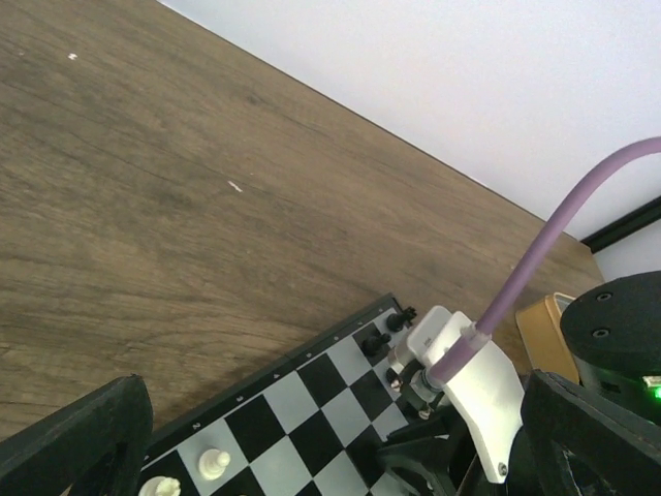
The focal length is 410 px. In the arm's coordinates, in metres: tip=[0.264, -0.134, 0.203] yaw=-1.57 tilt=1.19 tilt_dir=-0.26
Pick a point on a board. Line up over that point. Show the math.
Board: pixel (302, 428)
Where the gripper would land: (170, 489)
Error right in the picture ≈ 0.084 m
Error up in the picture ≈ 0.047 m
Picture right, in the arm's axes = (cos(yaw), sin(yaw)) = (cos(-1.57), sin(-1.57)) = (0.001, -1.000)
Picture up, in the arm's axes = (-sin(yaw), cos(yaw)) = (1.000, 0.001)
Move = error right × picture right + error up × picture up = 0.084 × (0.001, -1.000) + 0.047 × (1.000, 0.001) = (0.047, -0.084) m
Goal = tip + move = (0.264, -0.134) + (0.047, -0.084) = (0.311, -0.218) m
Length of the move = √(0.047² + (-0.084)²) = 0.096 m
Lined up already (within 0.02 m)? 0.096 ≥ 0.02, so no
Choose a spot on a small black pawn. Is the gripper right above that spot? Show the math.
Small black pawn: pixel (373, 345)
Where the gripper would land: (170, 489)
Error right in the picture ≈ 0.143 m
Error up in the picture ≈ 0.119 m
Picture right, in the arm's axes = (cos(yaw), sin(yaw)) = (cos(-1.57), sin(-1.57)) = (0.001, -1.000)
Picture up, in the arm's axes = (-sin(yaw), cos(yaw)) = (1.000, 0.001)
Move = error right × picture right + error up × picture up = 0.143 × (0.001, -1.000) + 0.119 × (1.000, 0.001) = (0.119, -0.143) m
Goal = tip + move = (0.264, -0.134) + (0.119, -0.143) = (0.383, -0.277) m
Length of the move = √(0.119² + (-0.143)²) = 0.186 m
Lined up (within 0.02 m)? 0.186 ≥ 0.02, so no
